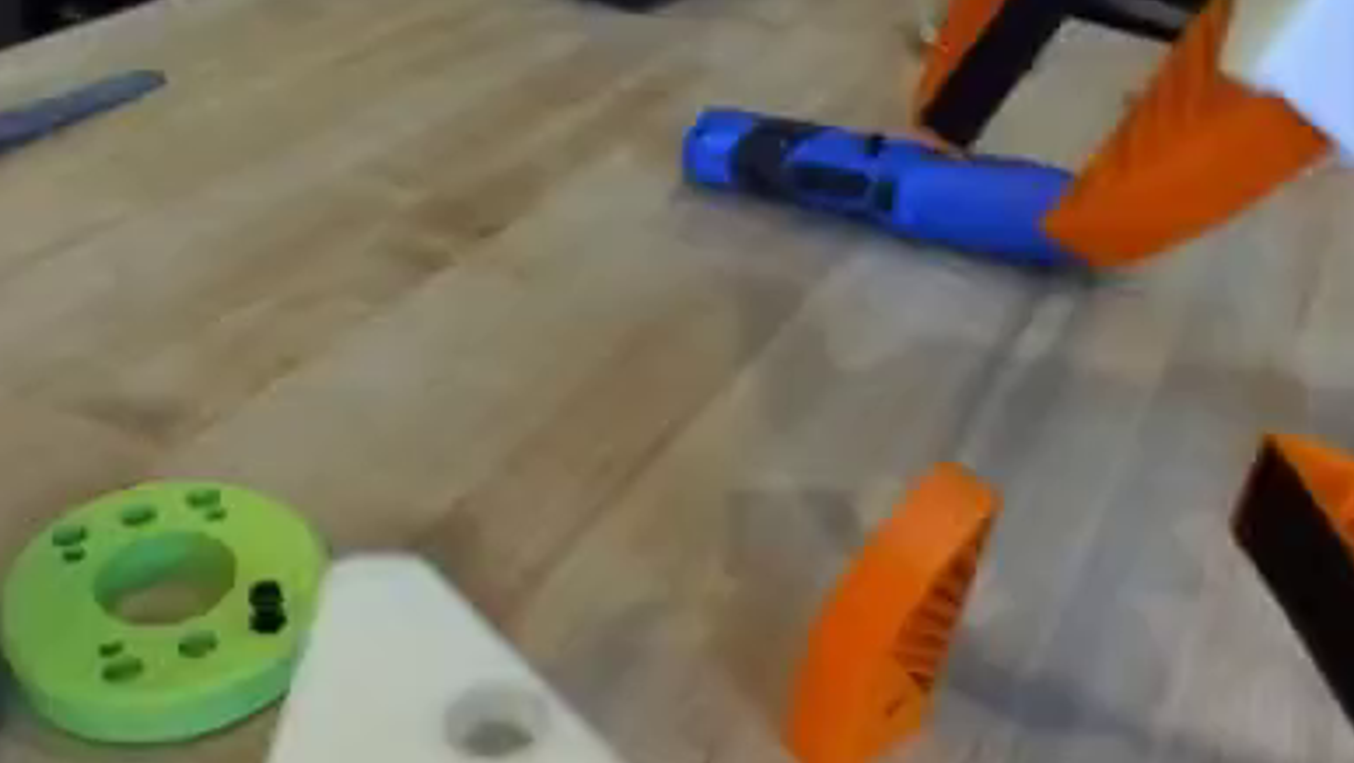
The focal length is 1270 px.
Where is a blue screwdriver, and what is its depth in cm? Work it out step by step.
Position in the image: (897, 180)
Edges: (878, 227), (894, 138)
Size in pixels = √((894 - 878)² + (227 - 138)²) = 90 px
Real size ≈ 4.2 cm
Depth = focal length × real size / size in pixels = 1270 × 4.2 / 90 = 59.3 cm
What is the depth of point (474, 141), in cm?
64.7
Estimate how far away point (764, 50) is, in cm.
78.9
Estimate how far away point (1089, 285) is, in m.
0.591
